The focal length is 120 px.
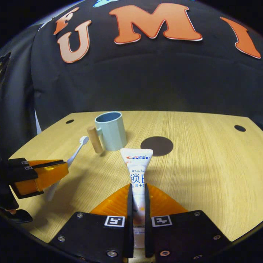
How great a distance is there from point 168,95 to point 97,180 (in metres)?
0.497

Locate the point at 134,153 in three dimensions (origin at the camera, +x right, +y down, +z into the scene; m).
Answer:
(0.005, 0.036, 0.174)

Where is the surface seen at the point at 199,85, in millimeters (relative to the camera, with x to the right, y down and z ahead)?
(296, -240, 437)

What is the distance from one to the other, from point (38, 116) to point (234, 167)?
4.356 ft

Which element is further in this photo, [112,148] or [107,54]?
[107,54]

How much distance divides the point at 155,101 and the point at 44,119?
95.7cm

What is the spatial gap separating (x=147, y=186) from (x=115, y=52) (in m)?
0.604

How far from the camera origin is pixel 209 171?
236mm

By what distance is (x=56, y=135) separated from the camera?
1.758ft

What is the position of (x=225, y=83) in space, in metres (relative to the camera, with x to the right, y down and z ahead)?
(0.409, -0.258, 0.368)

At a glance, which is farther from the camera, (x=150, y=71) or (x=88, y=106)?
(x=88, y=106)

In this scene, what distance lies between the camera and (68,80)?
0.626 m

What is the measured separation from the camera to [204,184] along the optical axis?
207mm

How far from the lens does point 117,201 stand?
9.7cm

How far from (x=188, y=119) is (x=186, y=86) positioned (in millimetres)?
170

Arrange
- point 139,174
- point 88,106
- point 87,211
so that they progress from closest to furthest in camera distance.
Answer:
point 139,174 < point 87,211 < point 88,106

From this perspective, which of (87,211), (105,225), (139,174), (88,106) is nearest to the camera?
(105,225)

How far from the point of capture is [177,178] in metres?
0.240

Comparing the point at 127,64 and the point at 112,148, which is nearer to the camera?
the point at 112,148

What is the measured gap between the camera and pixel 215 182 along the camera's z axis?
0.205 metres

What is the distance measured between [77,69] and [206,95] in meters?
0.690

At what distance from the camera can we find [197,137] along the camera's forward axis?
364 millimetres

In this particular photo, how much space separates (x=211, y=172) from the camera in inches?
9.12
